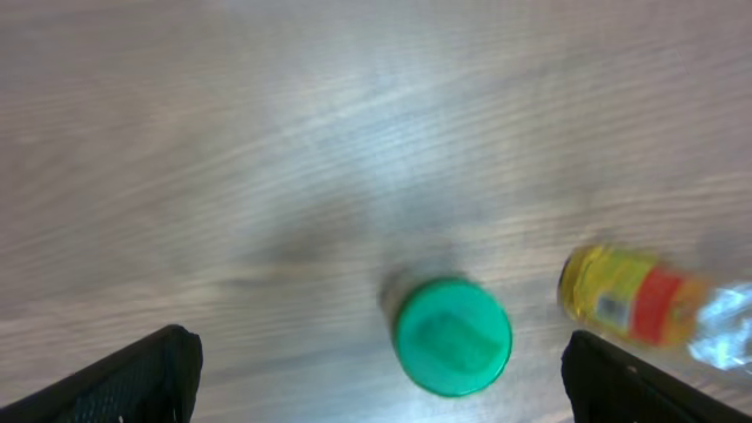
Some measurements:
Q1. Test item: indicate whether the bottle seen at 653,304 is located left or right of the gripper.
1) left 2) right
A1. 2

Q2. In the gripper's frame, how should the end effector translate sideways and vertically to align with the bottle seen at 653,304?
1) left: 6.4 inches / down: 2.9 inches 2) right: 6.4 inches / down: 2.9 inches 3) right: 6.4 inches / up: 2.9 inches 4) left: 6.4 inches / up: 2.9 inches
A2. 2

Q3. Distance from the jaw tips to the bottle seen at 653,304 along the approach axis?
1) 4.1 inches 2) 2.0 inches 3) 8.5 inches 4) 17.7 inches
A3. 1

